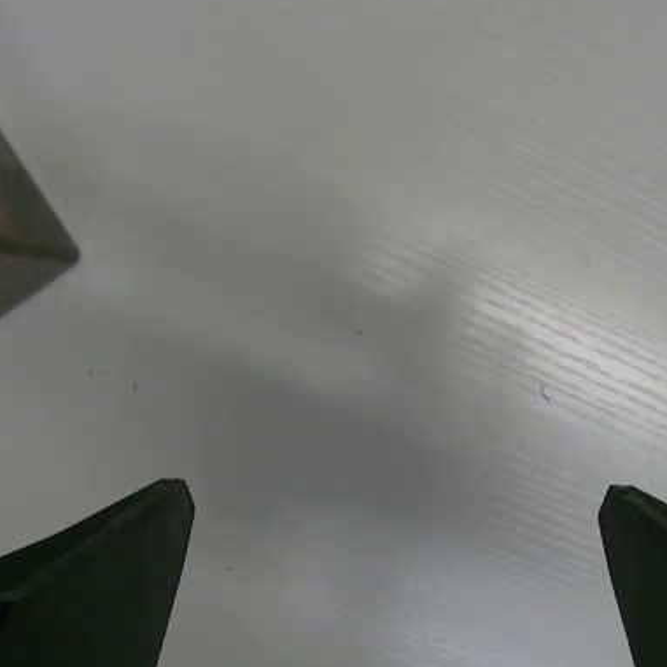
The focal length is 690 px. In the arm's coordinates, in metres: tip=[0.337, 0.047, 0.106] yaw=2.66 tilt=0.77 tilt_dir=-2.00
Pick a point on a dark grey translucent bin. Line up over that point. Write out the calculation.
Dark grey translucent bin: at (14, 244)
Where the gripper would land: (407, 430)
Gap right in the picture ≈ -0.129 m
Gap up in the picture ≈ 0.068 m
Picture right, in the arm's axes = (cos(yaw), sin(yaw)) = (cos(2.66), sin(2.66)) = (-0.886, 0.463)
Picture up, in the arm's axes = (-sin(yaw), cos(yaw)) = (-0.463, -0.886)
Move = gap right * picture right + gap up * picture up = -0.129 * (-0.886, 0.463) + 0.068 * (-0.463, -0.886) = (0.083, -0.120) m
Target = tip + move = (0.337, 0.047) + (0.083, -0.120) = (0.420, -0.073) m
Length of the move = sqrt(0.083^2 + (-0.120)^2) = 0.146 m
Already lined up (within 0.02 m)? 0.146 >= 0.02, so no
